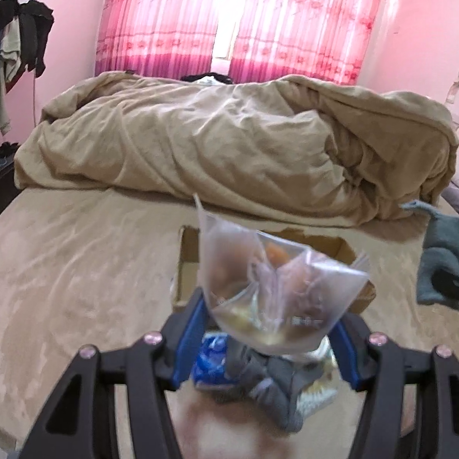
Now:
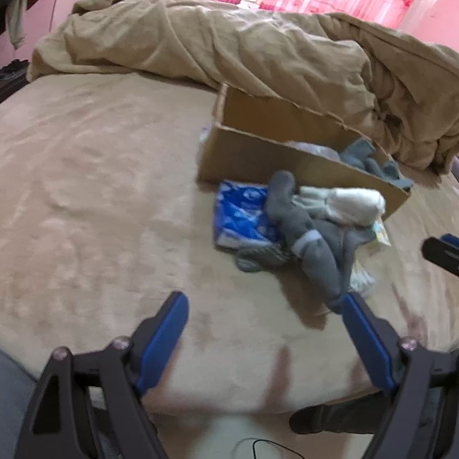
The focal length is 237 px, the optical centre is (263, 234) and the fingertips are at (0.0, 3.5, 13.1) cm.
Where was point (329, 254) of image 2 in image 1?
[280, 395]
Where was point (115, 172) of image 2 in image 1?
[108, 327]
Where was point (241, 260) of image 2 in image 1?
[217, 397]
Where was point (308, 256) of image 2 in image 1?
[261, 401]
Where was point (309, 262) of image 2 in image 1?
[262, 406]
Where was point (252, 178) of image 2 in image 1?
[217, 324]
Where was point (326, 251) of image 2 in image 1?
[276, 393]
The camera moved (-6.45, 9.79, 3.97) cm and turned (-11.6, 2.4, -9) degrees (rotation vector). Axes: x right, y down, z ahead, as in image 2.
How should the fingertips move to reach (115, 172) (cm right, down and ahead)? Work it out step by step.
Same point in image 1: (108, 327)
Lens distortion: too large to triangulate
Estimated depth ≈ 19.7 cm
Right of the camera ≈ -14.8 cm
Down from the camera ≈ -6.3 cm
Offset = (right, down, depth) - fingertips = (-14.8, -6.3, 19.7) - (0.0, 3.5, 13.1) = (-14.8, -9.8, 6.6) cm
Between the fingers? no
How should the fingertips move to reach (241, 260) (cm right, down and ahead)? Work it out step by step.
Same point in image 1: (217, 397)
Lens distortion: too large to triangulate
Estimated depth ≈ 19.5 cm
Right of the camera = (x - centre x) · depth / focal length = (241 - 263) · 19.5 / 237 = -1.8 cm
Down from the camera = (y - centre y) · depth / focal length = (260 - 234) · 19.5 / 237 = 2.1 cm
Offset = (right, down, depth) - fingertips = (-1.8, 2.1, 19.5) - (0.0, 3.5, 13.1) = (-1.8, -1.4, 6.4) cm
Between the fingers? no
